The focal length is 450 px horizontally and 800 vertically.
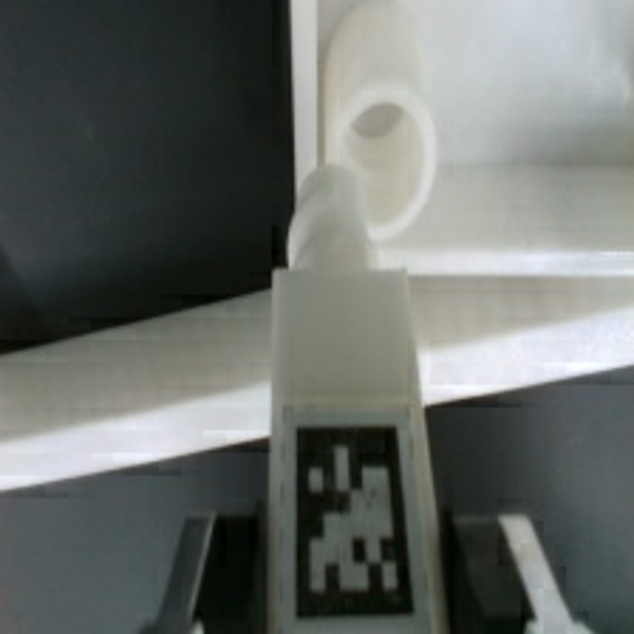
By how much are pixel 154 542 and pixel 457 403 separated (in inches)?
7.78

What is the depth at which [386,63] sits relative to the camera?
0.126 metres

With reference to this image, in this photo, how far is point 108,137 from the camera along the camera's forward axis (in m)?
0.163

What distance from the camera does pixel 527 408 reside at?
234 millimetres

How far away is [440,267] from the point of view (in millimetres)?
151

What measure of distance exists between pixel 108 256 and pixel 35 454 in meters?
0.059

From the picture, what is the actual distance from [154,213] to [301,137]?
0.078m

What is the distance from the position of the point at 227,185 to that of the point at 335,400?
0.347 feet

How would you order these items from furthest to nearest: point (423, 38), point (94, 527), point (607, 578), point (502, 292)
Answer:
point (607, 578)
point (94, 527)
point (502, 292)
point (423, 38)

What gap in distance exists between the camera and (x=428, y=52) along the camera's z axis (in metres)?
0.146

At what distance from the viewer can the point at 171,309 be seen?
20.0 cm

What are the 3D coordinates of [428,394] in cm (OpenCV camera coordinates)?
(4.3, 1.9, 17.8)

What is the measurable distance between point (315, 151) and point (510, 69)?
6.9 cm

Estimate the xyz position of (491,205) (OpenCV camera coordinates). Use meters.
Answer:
(0.059, -0.021, 0.156)

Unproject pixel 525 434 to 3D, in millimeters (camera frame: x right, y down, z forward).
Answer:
(111, 38, 244)

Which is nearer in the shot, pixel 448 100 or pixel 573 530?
pixel 448 100

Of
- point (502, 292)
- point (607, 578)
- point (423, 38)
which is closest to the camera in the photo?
point (423, 38)

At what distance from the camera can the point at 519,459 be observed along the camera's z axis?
0.835ft

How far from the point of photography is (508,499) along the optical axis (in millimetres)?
274

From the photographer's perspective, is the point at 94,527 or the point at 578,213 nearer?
the point at 578,213

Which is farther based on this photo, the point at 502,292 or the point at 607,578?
the point at 607,578

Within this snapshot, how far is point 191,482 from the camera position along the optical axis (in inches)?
10.35

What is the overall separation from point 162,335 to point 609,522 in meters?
0.278
